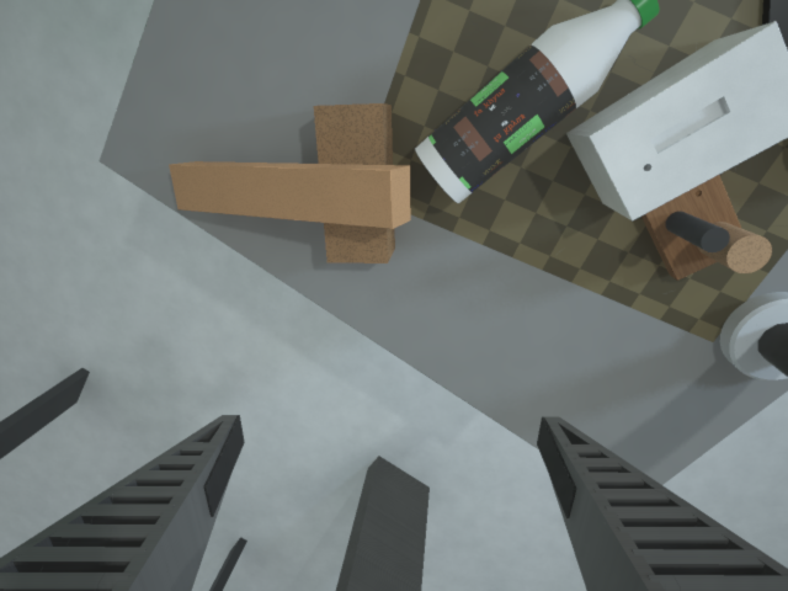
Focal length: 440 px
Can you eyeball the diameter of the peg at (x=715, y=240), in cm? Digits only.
2

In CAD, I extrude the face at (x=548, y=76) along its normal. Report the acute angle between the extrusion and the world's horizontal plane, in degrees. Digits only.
82

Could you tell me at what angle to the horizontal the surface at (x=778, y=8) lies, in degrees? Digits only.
0

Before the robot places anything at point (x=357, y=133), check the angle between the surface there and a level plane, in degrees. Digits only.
0

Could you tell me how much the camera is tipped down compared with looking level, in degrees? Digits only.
67

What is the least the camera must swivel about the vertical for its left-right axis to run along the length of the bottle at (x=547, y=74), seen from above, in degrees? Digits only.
41

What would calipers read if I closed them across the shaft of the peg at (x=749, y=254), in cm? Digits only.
3

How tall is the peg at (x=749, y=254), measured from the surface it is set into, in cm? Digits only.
5

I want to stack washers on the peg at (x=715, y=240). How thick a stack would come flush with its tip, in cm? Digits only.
7

